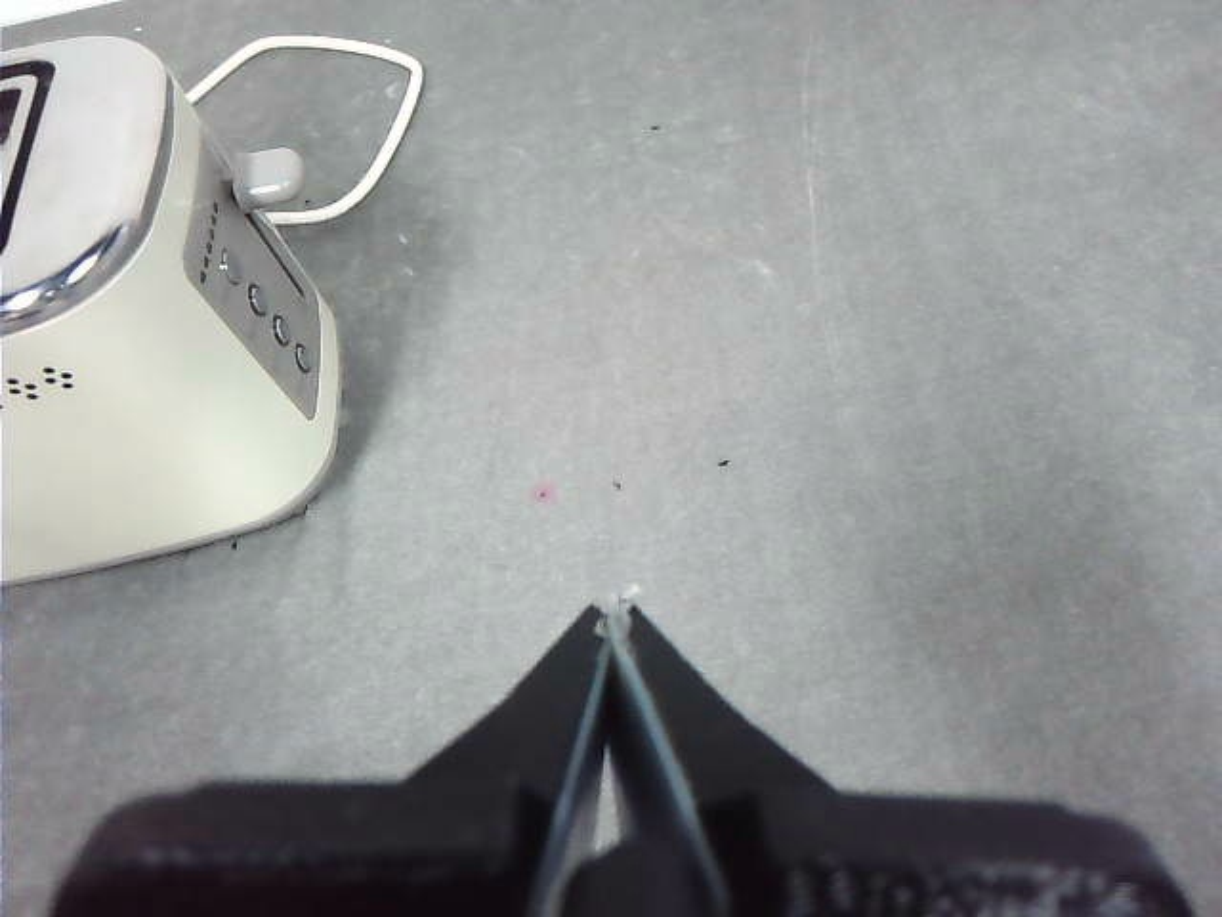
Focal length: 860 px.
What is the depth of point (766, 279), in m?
0.467
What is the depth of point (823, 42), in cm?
55.2
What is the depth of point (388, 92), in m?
0.587
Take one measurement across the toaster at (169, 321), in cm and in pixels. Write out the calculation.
Real size: about 20.9 cm
Edges: (169, 75), (169, 549)
Size in pixels = 549 - 75 = 474 px
